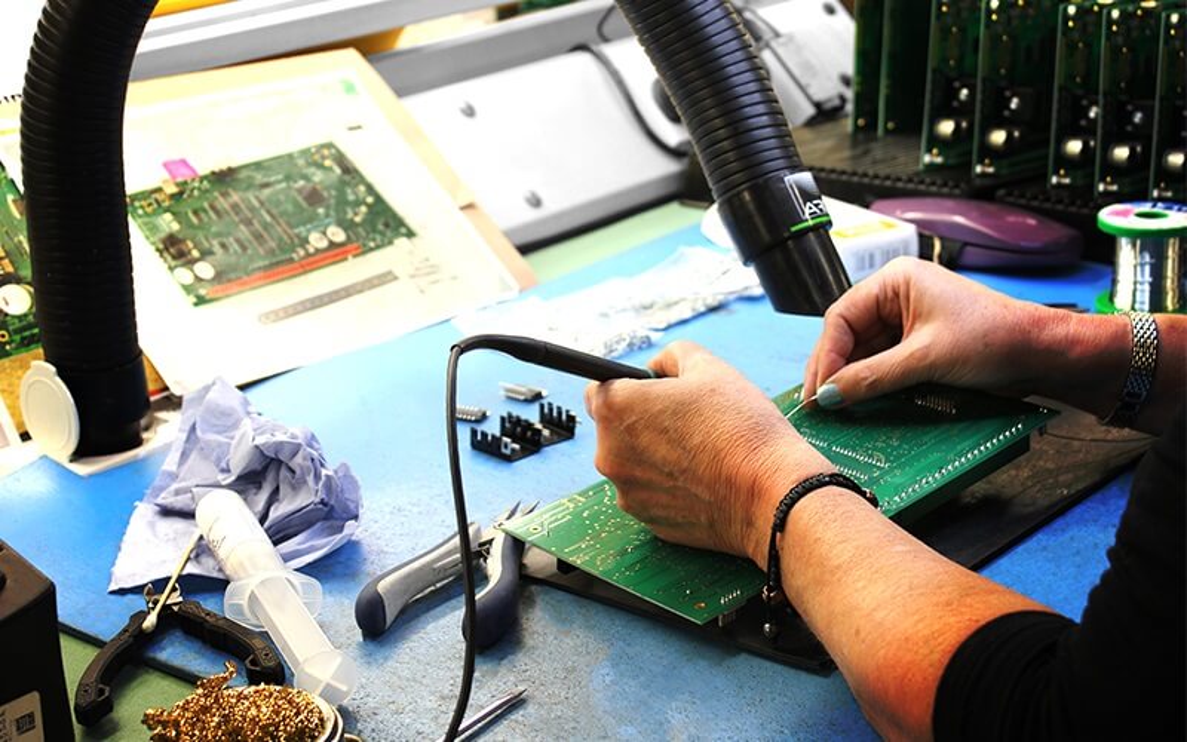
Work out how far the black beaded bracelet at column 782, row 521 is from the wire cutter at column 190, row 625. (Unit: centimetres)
Best guess: 30 centimeters.
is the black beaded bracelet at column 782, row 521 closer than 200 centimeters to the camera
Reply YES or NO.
YES
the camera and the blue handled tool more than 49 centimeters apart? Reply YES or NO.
YES
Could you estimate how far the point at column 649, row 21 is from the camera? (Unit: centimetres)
I'd say 108 centimeters.
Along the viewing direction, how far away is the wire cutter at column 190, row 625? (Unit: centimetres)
I'd estimate 100 centimeters.
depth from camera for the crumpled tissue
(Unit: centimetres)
About 110 centimeters.
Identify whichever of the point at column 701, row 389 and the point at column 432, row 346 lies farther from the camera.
The point at column 432, row 346 is further away.
